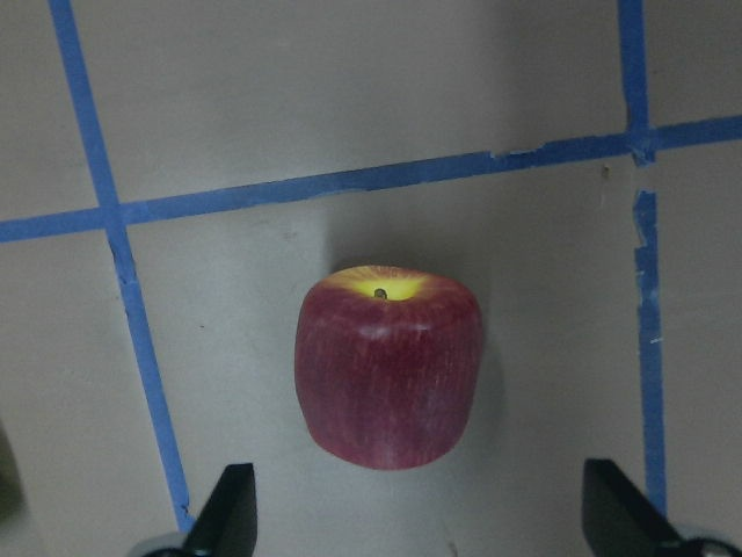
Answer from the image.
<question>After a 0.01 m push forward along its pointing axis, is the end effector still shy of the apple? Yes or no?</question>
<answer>Yes.</answer>
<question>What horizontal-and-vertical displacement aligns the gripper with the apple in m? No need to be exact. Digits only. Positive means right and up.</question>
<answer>-0.01, 0.03</answer>
